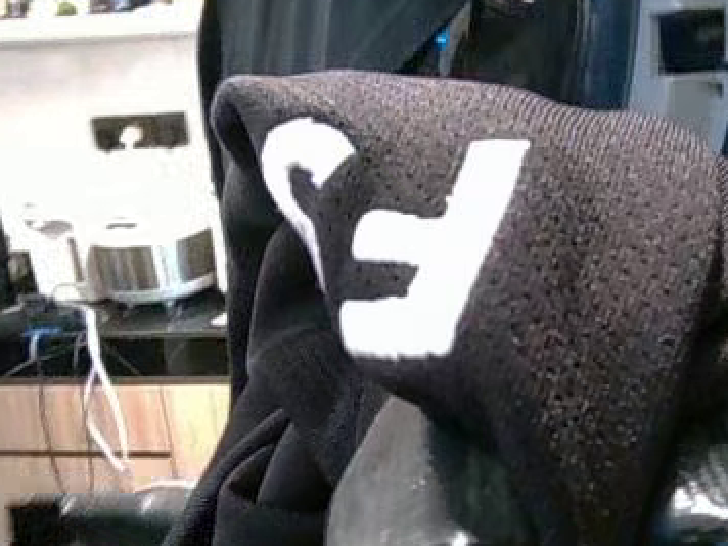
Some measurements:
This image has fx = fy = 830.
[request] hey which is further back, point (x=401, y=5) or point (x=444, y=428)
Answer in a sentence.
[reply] Point (x=401, y=5), it's more distant.
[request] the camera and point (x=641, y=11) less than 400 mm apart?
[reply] Yes
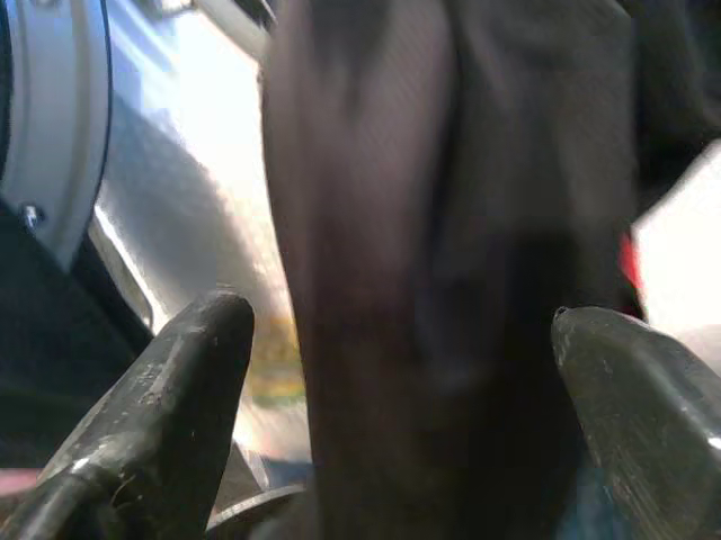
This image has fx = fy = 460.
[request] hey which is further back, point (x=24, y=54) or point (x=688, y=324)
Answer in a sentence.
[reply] Point (x=688, y=324), it's more distant.
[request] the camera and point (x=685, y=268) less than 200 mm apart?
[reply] No
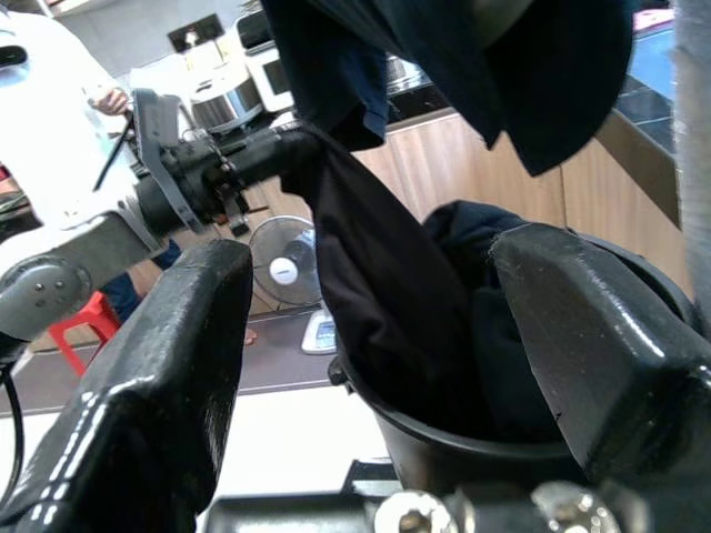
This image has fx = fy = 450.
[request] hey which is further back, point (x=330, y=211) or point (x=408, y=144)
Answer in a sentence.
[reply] Point (x=408, y=144), it's more distant.
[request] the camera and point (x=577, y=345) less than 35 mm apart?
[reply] No
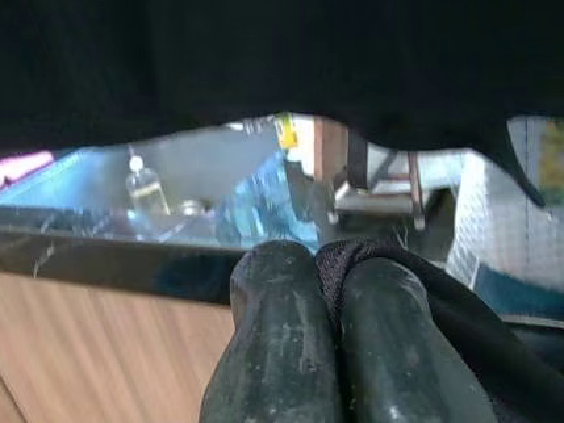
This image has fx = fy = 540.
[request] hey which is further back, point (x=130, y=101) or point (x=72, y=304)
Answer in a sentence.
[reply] Point (x=72, y=304), it's more distant.
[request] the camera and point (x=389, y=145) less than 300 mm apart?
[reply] Yes
